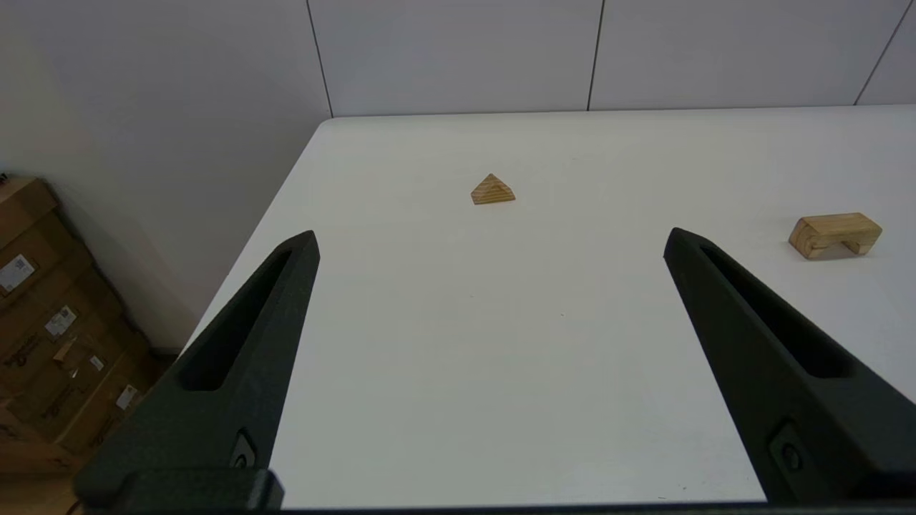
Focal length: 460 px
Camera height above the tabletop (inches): 11.4
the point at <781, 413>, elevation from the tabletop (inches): 8.6
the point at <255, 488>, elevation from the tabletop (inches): 9.2
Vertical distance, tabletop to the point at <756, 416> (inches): 8.3
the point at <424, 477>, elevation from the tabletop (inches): 0.0
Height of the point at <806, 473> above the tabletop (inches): 8.5
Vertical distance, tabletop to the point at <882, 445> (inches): 9.0
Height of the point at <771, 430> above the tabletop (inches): 8.4
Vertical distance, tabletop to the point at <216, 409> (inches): 9.1
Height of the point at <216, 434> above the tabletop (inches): 9.1
